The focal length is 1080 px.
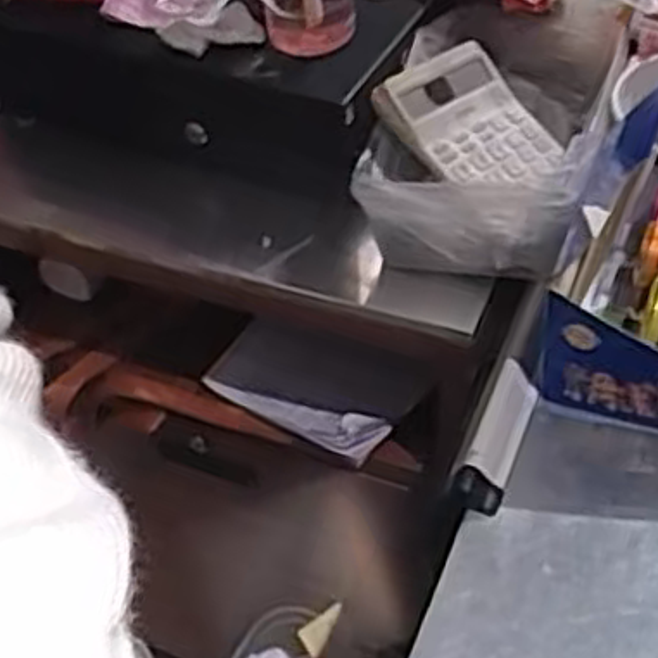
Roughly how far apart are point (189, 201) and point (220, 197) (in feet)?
0.111

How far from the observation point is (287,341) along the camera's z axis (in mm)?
972

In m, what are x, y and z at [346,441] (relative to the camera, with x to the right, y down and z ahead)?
(0.015, 0.098, 0.957)

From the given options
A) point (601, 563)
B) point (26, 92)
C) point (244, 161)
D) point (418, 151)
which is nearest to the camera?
point (601, 563)

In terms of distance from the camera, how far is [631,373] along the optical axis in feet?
2.327

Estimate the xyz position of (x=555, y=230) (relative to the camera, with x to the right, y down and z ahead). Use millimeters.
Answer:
(161, -71, 769)

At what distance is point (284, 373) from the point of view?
1.000 metres

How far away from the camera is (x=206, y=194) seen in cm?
98.7

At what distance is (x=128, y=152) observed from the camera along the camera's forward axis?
1.028 meters

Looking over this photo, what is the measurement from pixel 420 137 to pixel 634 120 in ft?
0.533

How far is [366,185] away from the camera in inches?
31.86

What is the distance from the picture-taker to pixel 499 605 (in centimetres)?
66.6

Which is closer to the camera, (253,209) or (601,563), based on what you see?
(601,563)

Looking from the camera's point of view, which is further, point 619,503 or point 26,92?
point 26,92

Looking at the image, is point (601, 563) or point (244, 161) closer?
point (601, 563)

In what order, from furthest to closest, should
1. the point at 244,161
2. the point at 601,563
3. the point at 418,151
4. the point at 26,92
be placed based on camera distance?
1. the point at 26,92
2. the point at 244,161
3. the point at 418,151
4. the point at 601,563

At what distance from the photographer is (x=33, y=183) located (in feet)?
3.482

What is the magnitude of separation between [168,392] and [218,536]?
236 mm

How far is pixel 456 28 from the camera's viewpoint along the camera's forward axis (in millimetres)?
929

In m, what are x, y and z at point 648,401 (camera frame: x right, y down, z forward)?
(0.211, 0.047, 0.723)

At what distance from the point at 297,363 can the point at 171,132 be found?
0.787ft

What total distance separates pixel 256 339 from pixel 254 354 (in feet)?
0.064

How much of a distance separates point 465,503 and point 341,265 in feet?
0.835
